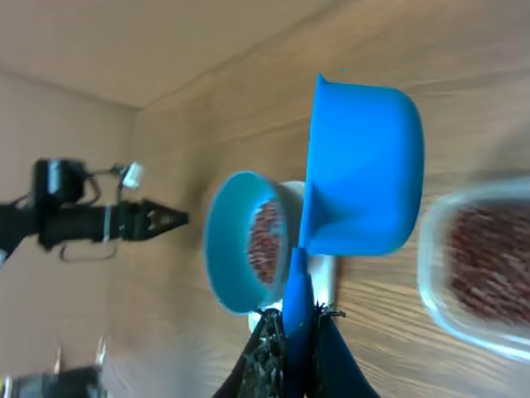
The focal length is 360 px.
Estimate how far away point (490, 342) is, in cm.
24.6
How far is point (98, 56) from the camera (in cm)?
76.2
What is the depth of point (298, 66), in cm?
54.3
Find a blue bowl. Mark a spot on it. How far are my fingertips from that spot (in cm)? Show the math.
Where the fingertips would meet: pixel (306, 329), depth: about 9.5 cm
Blue bowl: pixel (245, 294), depth: about 45.7 cm
Forward = object depth - fingertip depth = 45.7 - 9.5 = 36.2 cm
Right of the fingertips: about -7.8 cm
Down from the fingertips: about 8.9 cm
Straight-line distance = sqrt(forward^2 + right^2 + down^2) = sqrt(36.2^2 + (-7.8)^2 + 8.9^2) = 38.1 cm
